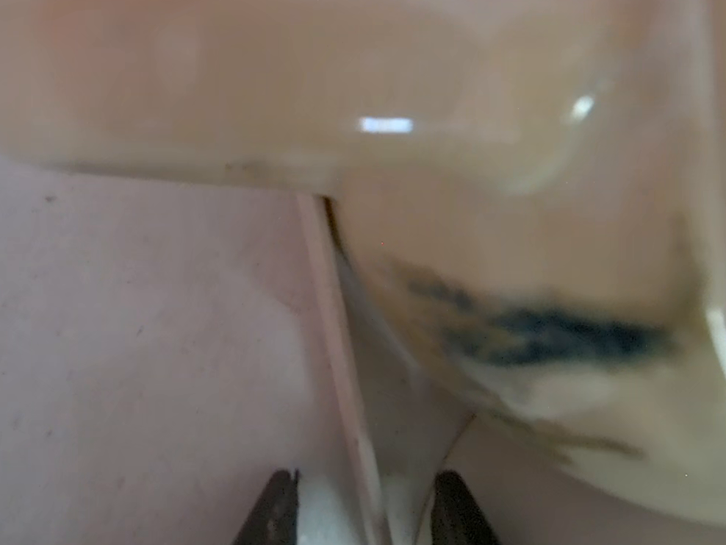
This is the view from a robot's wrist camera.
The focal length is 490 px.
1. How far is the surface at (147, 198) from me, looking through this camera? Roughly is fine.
about 3 in
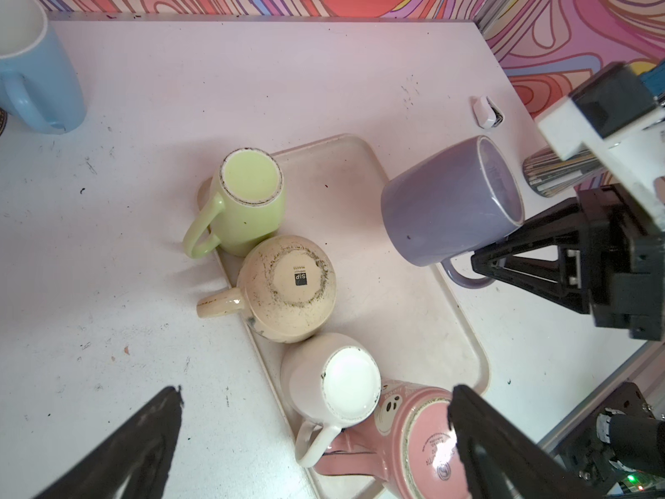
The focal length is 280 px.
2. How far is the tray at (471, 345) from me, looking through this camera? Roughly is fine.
about 16 in
